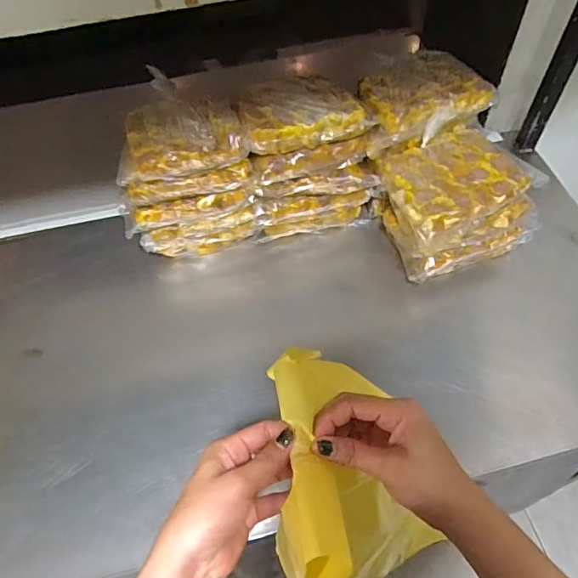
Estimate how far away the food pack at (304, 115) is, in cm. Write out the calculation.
Endpoints: (242, 127), (359, 100)
True span ≈ 15.1 cm
Apparent span = √((359 − 242)² + (127 − 100)²) = 120 px
Focal length ≈ 480 px
Distance = focal length × true span ÷ apparent span = 480 × 15.1 ÷ 120 = 60.4 cm
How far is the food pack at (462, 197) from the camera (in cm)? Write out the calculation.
Endpoints: (405, 233), (516, 157)
True span ≈ 16.6 cm
Apparent span = √((516 − 405)² + (233 − 157)²) = 135 px
Distance = focal length × true span ÷ apparent span = 480 × 16.6 ÷ 135 = 59.0 cm
